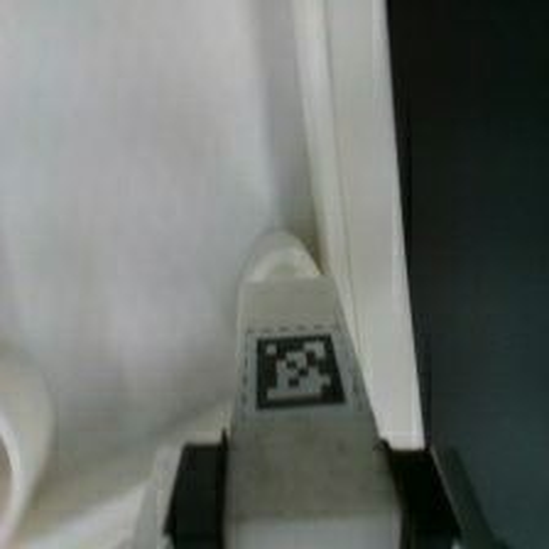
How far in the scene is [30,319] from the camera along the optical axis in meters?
0.159

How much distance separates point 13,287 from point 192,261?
7.1 centimetres

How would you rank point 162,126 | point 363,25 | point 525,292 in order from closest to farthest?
point 363,25
point 162,126
point 525,292

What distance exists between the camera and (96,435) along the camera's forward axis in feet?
0.550

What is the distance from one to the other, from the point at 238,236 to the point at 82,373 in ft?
0.242

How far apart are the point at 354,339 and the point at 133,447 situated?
0.098 meters

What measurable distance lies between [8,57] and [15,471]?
0.286 feet

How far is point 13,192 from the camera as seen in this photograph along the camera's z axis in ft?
0.502

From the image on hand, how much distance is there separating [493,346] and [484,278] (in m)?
0.021

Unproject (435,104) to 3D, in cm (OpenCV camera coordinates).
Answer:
(6.9, -4.1, 17.1)

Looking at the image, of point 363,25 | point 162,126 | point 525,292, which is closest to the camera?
point 363,25

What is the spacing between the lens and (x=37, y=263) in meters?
0.157

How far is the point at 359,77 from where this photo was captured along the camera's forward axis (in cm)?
13.8

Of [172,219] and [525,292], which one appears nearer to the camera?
[172,219]

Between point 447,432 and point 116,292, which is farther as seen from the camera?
point 447,432

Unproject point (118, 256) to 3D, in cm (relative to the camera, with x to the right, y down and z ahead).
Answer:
(-6.6, -0.3, 16.0)

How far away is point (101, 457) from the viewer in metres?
0.169

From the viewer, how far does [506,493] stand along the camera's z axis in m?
0.198

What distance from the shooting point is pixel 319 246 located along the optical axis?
0.544 ft

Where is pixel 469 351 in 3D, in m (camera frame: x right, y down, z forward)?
(0.092, 0.022, 0.187)

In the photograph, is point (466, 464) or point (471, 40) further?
point (466, 464)

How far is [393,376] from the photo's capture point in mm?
151

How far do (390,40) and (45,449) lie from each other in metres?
0.172
